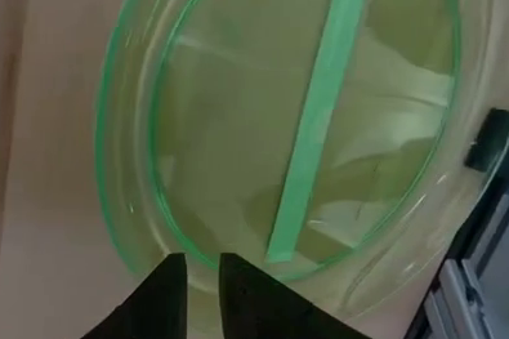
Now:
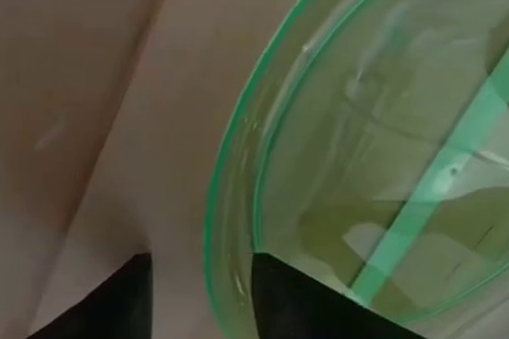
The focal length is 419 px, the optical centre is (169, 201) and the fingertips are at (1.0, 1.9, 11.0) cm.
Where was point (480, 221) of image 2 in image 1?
[362, 178]
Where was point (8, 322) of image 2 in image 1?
out of view
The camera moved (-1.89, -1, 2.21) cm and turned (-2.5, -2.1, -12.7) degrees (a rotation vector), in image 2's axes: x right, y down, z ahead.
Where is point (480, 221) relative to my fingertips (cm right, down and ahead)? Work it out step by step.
Match in image 1: (362, 178)
Lens distortion: small
With the camera's turn undone = (362, 178) rotated by (2.5, 2.1, 12.7) degrees = (383, 205)
Disparity in x = 383 − 480 = -97 px
Pixels from centre = 383 − 169 = 214 px
Depth = (focal length × move right − pixels from centre × move ahead) ÷ disparity = (419 × (-1.89) − 214 × 2.21) ÷ (-97) = (-791.91 − 472.94) ÷ (-97) = -1264.85 ÷ (-97) = 13.0 cm
Right of the camera ≈ 9.8 cm
Down from the camera ≈ 0.6 cm
Offset = (right, down, depth) − fingertips = (9.8, 0.6, 13.0) − (1.0, 1.9, 11.0) = (8.8, -1.3, 2.0) cm
If I closed now, would that point be between the fingertips? no
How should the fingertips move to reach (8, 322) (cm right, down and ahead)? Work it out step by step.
Match in image 1: out of view, so can't triangulate
Depth by eye ≈ 10.2 cm
Right of the camera = (x − centre x) × depth ÷ focal length = (8 − 169) × 10.2 ÷ 419 = -3.9 cm
Down from the camera = (y − centre y) × depth ÷ focal length = (322 − 201) × 10.2 ÷ 419 = 2.9 cm
Offset = (right, down, depth) − fingertips = (-3.9, 2.9, 10.2) − (1.0, 1.9, 11.0) = (-4.9, 1.0, -0.8) cm
If I closed now, would that point be between the fingertips? maybe
